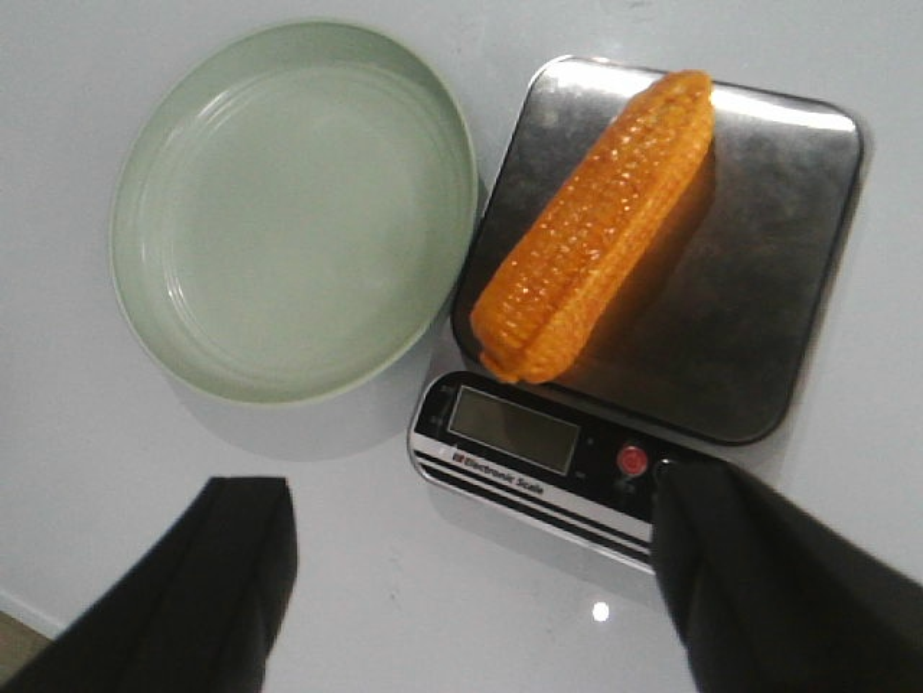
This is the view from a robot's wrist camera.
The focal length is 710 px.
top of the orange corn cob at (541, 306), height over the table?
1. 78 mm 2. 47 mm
1.
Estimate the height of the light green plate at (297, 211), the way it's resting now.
24 mm.
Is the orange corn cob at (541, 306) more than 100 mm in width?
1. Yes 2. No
2.
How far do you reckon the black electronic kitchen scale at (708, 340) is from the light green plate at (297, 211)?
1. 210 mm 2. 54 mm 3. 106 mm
1.
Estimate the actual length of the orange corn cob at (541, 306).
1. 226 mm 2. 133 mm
2.
